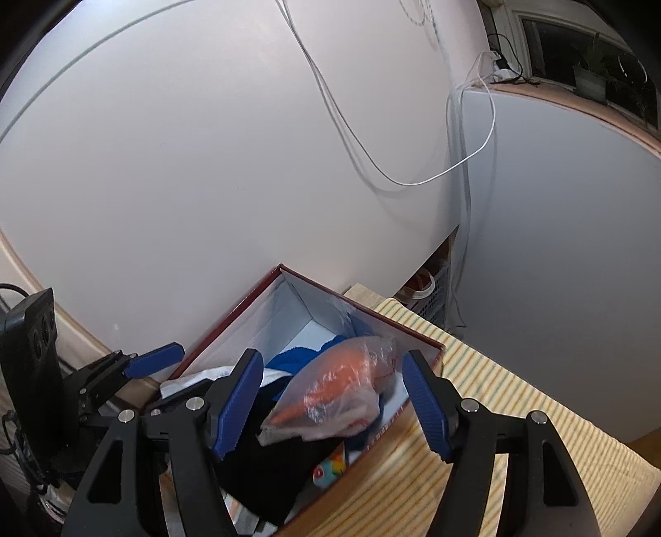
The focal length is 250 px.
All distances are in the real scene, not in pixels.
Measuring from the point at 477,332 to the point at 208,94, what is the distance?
0.88 metres

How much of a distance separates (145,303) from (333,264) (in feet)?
0.75

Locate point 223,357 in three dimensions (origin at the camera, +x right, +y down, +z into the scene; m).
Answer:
(-0.118, 0.078, 0.251)

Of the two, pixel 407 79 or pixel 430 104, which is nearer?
pixel 407 79

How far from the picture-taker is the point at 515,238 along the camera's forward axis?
1.426ft

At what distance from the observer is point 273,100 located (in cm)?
18.3

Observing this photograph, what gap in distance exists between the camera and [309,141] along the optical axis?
22.8 cm

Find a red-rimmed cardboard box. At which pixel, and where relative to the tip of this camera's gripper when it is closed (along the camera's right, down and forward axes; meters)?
[231, 326], offset (-0.104, 0.006, 0.117)

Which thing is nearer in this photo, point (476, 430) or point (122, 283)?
point (476, 430)

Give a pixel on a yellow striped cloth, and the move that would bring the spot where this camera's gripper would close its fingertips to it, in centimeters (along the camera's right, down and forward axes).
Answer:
[513,398], offset (17.9, 7.6, 5.8)

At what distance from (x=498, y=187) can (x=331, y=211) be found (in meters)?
0.36

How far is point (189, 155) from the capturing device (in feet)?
0.54

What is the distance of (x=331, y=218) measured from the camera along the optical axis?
0.964 feet

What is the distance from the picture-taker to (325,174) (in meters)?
0.26

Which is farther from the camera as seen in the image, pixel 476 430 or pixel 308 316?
pixel 308 316

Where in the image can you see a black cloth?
(265, 455)

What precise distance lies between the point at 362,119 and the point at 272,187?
139mm

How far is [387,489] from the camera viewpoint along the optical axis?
174 millimetres

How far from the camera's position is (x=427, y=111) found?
0.31 m

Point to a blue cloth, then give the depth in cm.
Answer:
(298,357), 25.3 cm

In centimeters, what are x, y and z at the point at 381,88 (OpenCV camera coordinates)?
(6.1, -24.4, 24.2)
